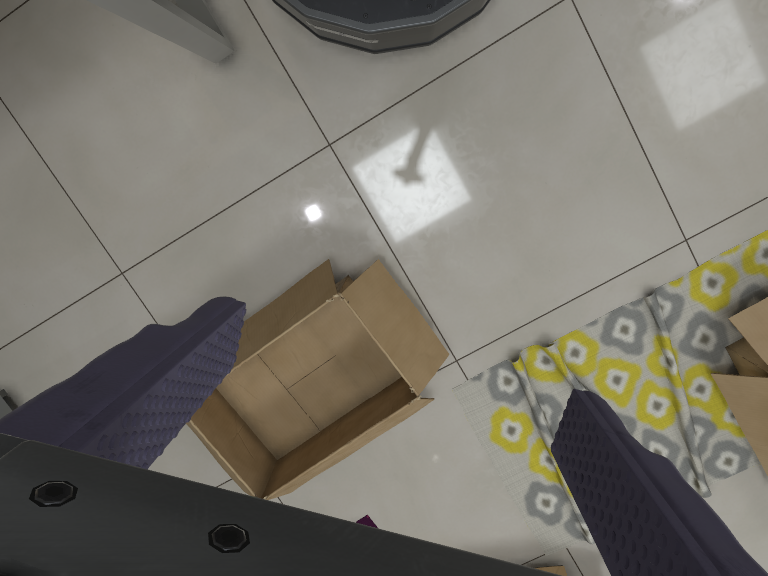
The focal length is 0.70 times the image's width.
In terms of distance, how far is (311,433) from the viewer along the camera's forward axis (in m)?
1.405

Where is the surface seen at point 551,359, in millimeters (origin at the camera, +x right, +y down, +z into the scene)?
(406, 173, 1322)

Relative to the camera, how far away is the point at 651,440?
1.376 metres

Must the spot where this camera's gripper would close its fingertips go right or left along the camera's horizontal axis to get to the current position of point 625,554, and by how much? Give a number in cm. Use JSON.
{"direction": "right", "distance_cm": 5.0}

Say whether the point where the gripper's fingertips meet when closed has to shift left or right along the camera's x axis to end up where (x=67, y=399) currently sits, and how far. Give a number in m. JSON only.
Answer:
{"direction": "left", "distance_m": 0.064}

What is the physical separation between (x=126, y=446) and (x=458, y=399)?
4.299 ft

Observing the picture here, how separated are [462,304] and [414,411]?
0.280 metres

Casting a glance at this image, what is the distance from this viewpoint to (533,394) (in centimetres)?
133.3

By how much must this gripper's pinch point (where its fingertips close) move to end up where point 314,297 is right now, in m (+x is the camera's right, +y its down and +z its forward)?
(-0.156, -0.009, 0.996)

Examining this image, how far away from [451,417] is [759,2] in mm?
1136

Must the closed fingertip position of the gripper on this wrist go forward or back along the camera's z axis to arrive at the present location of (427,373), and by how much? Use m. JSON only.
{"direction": "forward", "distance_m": 1.035}

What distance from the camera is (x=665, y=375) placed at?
133.1 centimetres

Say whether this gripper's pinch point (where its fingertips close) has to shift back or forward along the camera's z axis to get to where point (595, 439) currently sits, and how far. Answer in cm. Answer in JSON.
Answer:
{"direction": "back", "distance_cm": 2.9}

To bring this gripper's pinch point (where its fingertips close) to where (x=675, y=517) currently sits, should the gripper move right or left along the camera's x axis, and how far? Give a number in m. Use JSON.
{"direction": "right", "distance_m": 0.056}

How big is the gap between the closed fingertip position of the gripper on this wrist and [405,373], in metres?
1.010

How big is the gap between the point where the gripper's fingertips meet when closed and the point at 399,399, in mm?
1078

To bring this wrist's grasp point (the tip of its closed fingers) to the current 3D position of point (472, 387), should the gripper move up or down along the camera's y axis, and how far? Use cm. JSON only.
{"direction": "down", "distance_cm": 21.8}

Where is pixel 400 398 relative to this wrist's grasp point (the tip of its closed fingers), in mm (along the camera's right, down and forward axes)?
(32, 221, 1056)

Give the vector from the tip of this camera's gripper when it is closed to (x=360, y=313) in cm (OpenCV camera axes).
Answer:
(-5.6, 2.4, 97.2)

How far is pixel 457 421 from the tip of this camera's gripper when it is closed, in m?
1.256
